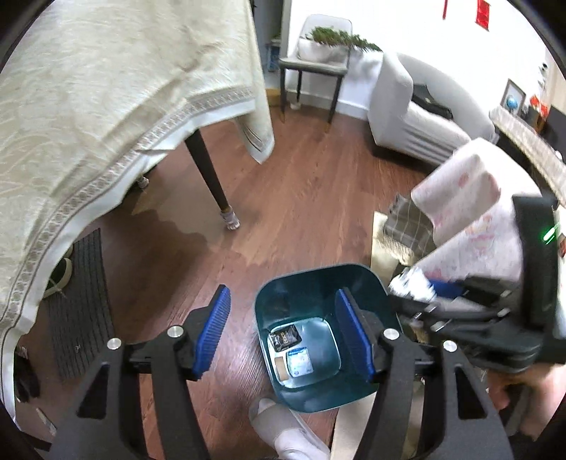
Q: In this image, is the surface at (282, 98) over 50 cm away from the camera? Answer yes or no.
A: yes
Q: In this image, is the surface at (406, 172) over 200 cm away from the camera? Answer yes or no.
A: no
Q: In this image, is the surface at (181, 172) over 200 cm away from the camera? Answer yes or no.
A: no
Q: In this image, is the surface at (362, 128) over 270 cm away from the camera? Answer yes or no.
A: no
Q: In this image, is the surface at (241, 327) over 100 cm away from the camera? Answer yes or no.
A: no
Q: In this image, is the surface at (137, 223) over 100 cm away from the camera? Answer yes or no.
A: no
